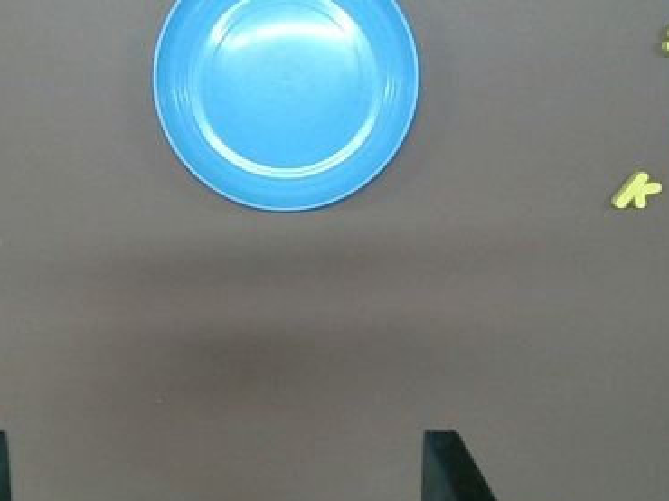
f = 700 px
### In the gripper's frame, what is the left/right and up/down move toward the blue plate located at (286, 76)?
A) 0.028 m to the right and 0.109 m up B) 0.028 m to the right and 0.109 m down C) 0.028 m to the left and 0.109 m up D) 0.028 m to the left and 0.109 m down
A) 0.028 m to the right and 0.109 m up

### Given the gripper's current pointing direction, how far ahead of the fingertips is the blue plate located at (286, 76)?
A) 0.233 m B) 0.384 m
B) 0.384 m

